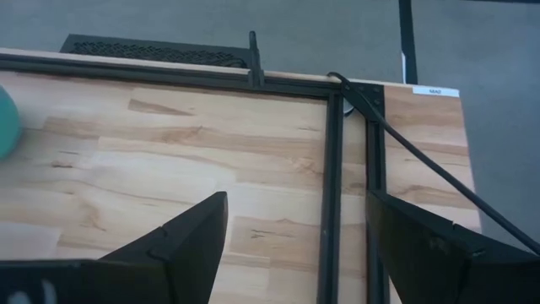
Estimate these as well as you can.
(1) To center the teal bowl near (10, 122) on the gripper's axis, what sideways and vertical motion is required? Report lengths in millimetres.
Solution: The gripper should go 354 millimeters left and 31 millimeters down.
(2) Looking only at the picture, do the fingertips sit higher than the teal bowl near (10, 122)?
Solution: No.
